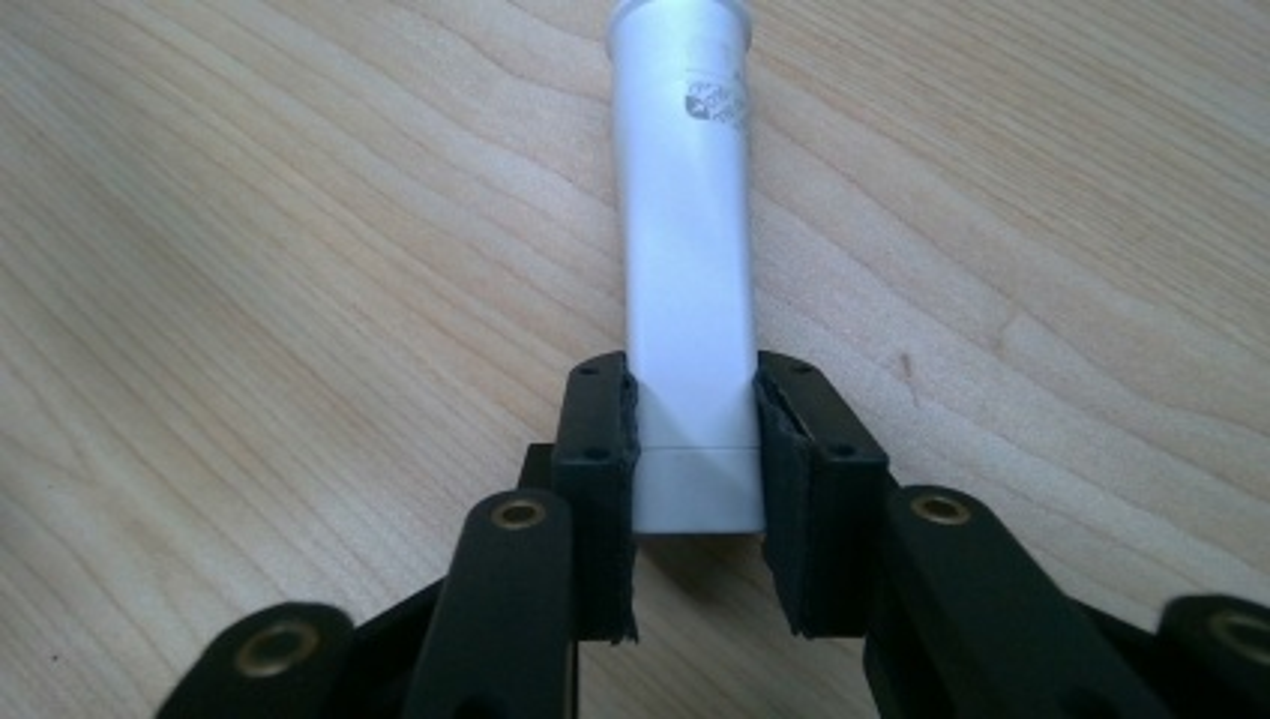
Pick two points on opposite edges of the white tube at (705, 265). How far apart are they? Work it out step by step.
True size ≈ 1.6 cm
Edge pixels: (628, 268), (751, 264)
Size in the image = sqrt((751 - 628)^2 + (268 - 264)^2) = 123 px
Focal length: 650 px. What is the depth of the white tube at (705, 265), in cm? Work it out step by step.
Depth = focal length * true size / size in the image = 650 * 1.6 / 123 = 8.5 cm
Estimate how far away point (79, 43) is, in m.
0.136
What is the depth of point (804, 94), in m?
0.132
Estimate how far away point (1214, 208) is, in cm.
12.4
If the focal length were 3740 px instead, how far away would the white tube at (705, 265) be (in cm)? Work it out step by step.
Depth = focal length * true size / size in the image = 3740 * 1.6 / 123 = 48.7 cm
